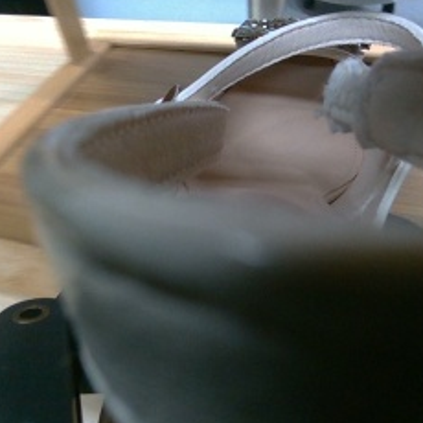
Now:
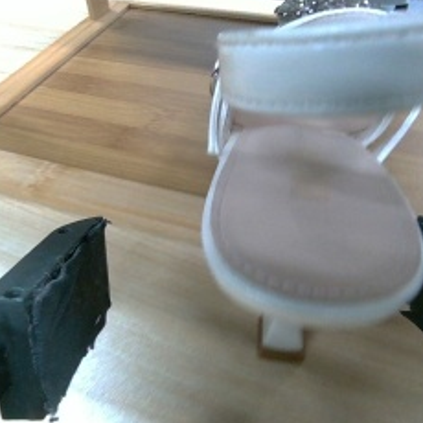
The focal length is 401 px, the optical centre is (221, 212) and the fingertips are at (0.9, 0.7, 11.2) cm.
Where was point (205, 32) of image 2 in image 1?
[193, 70]
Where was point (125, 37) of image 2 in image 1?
[109, 82]
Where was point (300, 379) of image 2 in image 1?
out of view
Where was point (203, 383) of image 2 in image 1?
out of view
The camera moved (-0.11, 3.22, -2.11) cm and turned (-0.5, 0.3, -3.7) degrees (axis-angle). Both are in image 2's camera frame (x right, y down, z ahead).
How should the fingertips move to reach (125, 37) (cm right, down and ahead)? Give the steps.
In image 1: (109, 82)
Lens distortion: small
With the camera's turn undone = (109, 82) rotated by (0.5, -0.3, 3.7) degrees = (115, 71)
Shift in y = 71 - 37 = 34 px
Pixels from centre = 71 - 212 = -141 px
Depth = (focal length * move down - pixels from centre * move ahead) / shift = (401 * 3.22 - (-141) * (-2.11)) / 34 = (1291.22 - 297.51) / 34 = 993.71 / 34 = 29.2 cm
Right of the camera = (x - centre x) * depth / focal length = (125 - 221) * 29.2 / 401 = -7.0 cm
Down from the camera = (y - centre y) * depth / focal length = (37 - 212) * 29.2 / 401 = -12.7 cm
Offset = (right, down, depth) - fingertips = (-7.0, -12.7, 29.2) - (0.9, 0.7, 11.2) = (-7.9, -13.4, 18.0) cm
If I closed now, would that point be between the fingertips? no
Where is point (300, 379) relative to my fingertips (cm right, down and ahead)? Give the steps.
In image 1: out of view, so can't triangulate
Depth ~ 13.2 cm
Right of the camera = (x - centre x) * depth / focal length = (300 - 221) * 13.2 / 401 = 2.6 cm
Down from the camera = (y - centre y) * depth / focal length = (379 - 212) * 13.2 / 401 = 5.5 cm
Offset = (right, down, depth) - fingertips = (2.6, 5.5, 13.2) - (0.9, 0.7, 11.2) = (1.7, 4.8, 2.0) cm
If I closed now, would that point be between the fingertips? no
